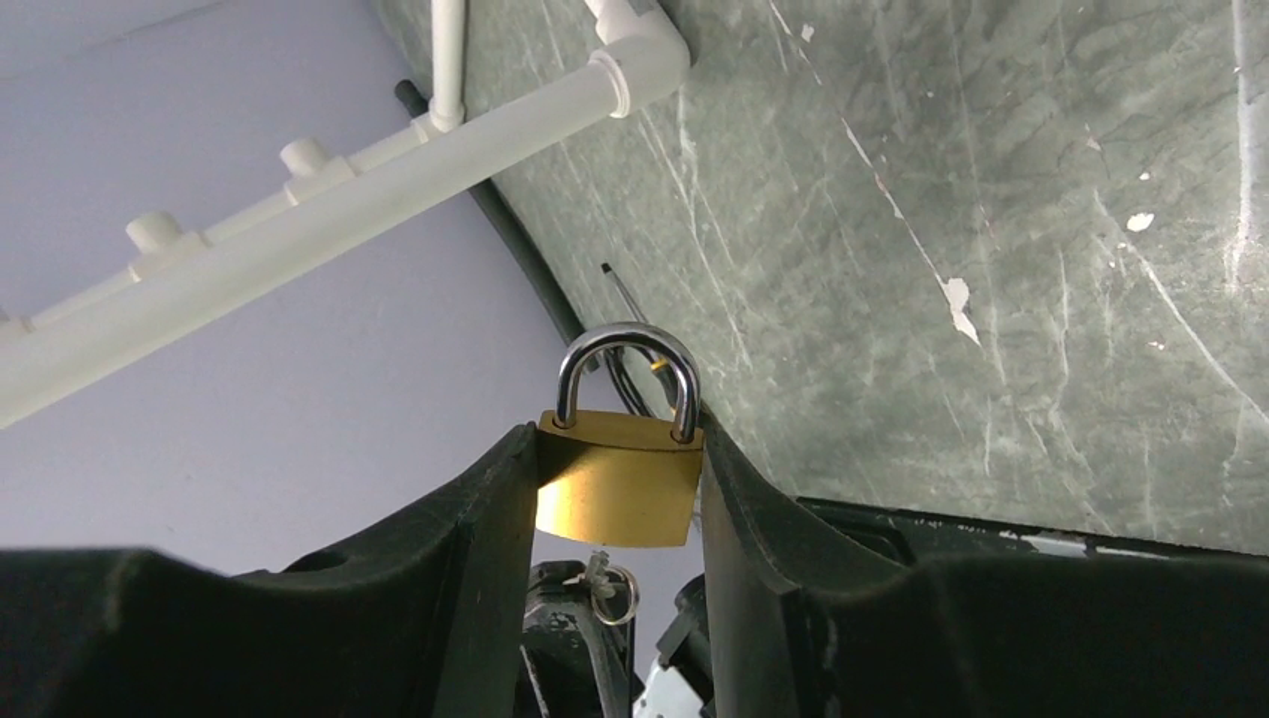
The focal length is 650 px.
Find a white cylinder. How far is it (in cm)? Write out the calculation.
Position in the image: (147, 314)
Edge pixels: (284, 211), (313, 267)
Size in pixels = √((313 − 284)² + (267 − 211)²) = 63 px
True size ≈ 2.5 cm
Distance from the camera = focal length × true size ÷ size in pixels = 650 × 2.5 ÷ 63 = 25.8 cm
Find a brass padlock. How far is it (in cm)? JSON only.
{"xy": [618, 462], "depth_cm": 14.0}
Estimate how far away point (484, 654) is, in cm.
8.9
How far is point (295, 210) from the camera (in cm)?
26.4
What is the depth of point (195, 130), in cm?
67.9
